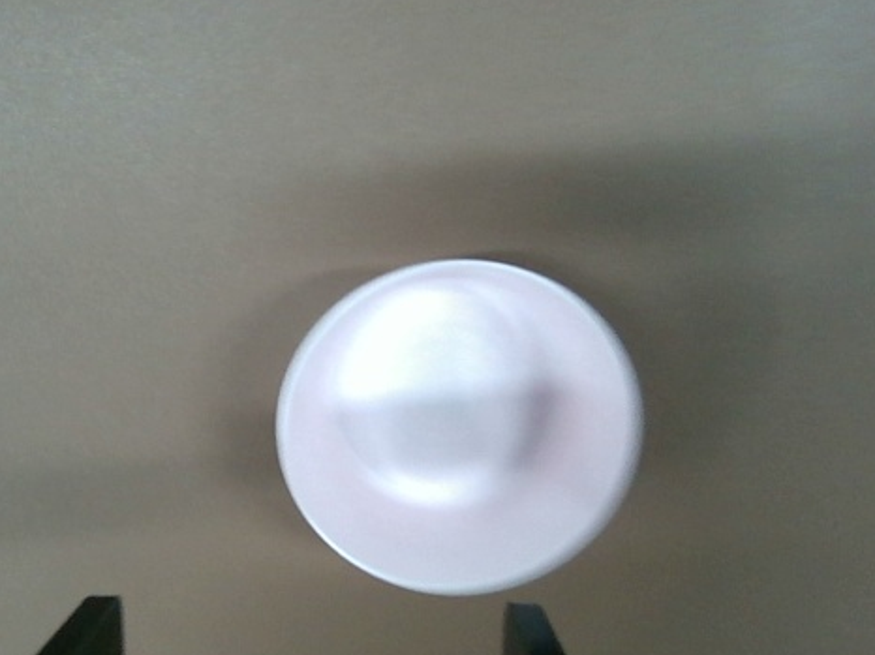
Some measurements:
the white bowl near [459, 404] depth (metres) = 0.281
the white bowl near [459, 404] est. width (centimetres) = 12.2
